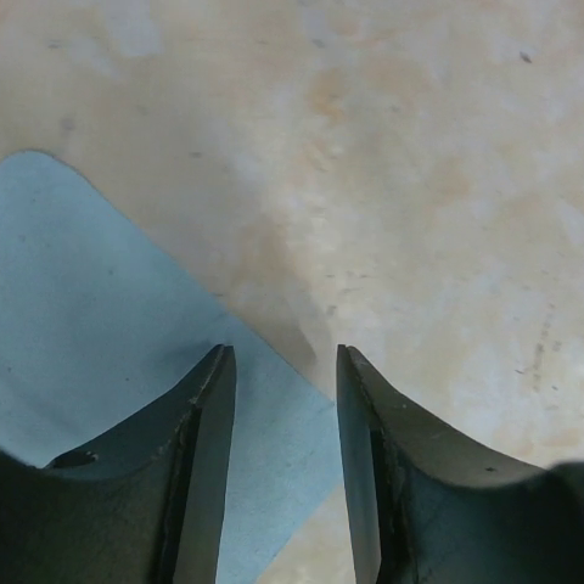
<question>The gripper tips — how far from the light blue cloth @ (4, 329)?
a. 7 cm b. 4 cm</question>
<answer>a</answer>
